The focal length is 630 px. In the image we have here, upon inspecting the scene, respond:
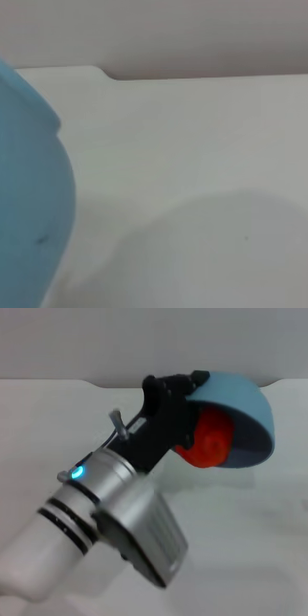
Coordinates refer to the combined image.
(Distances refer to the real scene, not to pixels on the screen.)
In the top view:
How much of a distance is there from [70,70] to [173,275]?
1.037ft

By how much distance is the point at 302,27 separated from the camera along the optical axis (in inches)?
19.22

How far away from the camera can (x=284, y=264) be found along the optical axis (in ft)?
1.193

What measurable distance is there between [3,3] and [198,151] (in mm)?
283

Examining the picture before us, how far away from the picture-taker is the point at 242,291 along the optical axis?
0.362 meters

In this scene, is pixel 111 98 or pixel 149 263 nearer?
pixel 149 263

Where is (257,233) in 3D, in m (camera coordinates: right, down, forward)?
(0.061, 0.047, 0.387)

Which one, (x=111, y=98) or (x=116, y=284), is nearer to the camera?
(x=116, y=284)

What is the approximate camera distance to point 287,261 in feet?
1.195

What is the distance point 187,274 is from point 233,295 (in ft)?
0.118

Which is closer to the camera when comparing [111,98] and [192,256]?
[192,256]

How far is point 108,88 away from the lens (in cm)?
58.7

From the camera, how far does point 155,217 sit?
1.428 ft

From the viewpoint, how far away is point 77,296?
41.3cm

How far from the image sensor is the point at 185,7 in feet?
1.710

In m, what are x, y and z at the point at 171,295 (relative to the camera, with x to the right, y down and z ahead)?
(0.010, 0.085, 0.382)

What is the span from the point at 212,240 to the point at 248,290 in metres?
0.047

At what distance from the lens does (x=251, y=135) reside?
0.453 metres

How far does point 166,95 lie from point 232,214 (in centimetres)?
16.0

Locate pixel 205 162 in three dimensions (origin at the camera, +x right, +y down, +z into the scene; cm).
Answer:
(3.6, 0.6, 45.2)

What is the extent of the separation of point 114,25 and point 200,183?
0.203m
